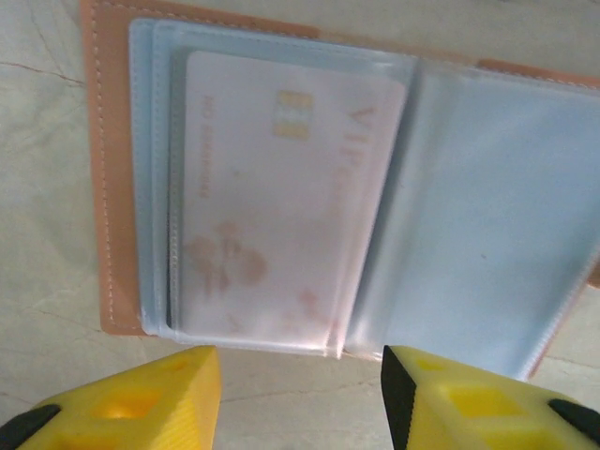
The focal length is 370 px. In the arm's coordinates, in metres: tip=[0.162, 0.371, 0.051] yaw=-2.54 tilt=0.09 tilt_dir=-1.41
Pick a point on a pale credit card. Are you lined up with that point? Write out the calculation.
Pale credit card: at (291, 142)
Spot straight below the gripper: (297, 305)
Offset right in the image ≈ -0.002 m
Offset up in the image ≈ 0.052 m
Image right, in the arm's axes = (cos(yaw), sin(yaw)) = (cos(-2.54), sin(-2.54)) = (-0.824, -0.566)
Image up, in the arm's axes = (-sin(yaw), cos(yaw)) = (0.566, -0.824)
Move = offset right × image right + offset up × image up = -0.002 × (-0.824, -0.566) + 0.052 × (0.566, -0.824) = (0.031, -0.042) m
New position = tip + move = (0.162, 0.371) + (0.031, -0.042) = (0.193, 0.329) m
Length of the move = √(0.031² + (-0.042)²) = 0.052 m
Lined up (within 0.02 m)? 0.052 ≥ 0.02, so no
